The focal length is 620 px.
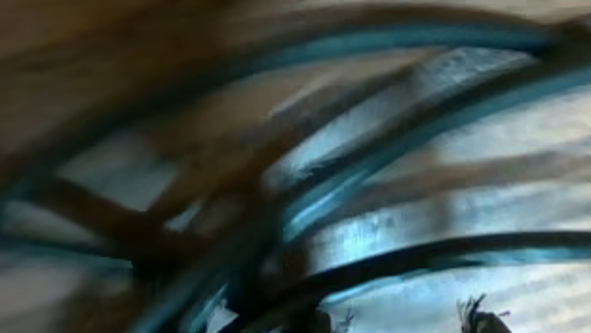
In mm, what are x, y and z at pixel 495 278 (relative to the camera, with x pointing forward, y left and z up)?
(104, -35, -20)

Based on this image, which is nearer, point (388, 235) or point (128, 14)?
point (128, 14)

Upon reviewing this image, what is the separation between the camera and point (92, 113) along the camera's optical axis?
80 millimetres

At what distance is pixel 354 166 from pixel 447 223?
0.80 inches

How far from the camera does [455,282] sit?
0.340 feet

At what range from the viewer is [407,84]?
0.264 ft

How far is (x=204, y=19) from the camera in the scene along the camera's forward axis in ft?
0.24

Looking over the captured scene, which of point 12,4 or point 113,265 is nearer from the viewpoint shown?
point 12,4

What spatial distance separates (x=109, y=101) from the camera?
7.9cm

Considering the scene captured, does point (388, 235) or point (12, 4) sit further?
point (388, 235)

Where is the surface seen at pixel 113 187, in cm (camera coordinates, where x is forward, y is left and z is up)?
(8.7, 2.3, -0.3)

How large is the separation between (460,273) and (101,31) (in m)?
0.07

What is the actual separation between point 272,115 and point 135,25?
0.065ft

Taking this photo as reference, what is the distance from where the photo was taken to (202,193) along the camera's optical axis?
8.9 centimetres

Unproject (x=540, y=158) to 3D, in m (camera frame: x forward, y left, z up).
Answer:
(0.090, -0.037, 0.001)

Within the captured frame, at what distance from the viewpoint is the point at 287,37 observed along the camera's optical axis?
75 mm

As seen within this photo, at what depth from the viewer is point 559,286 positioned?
108mm

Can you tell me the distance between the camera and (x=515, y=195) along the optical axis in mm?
94

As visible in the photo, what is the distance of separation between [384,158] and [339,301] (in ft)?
0.09

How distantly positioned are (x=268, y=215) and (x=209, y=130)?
0.62 inches
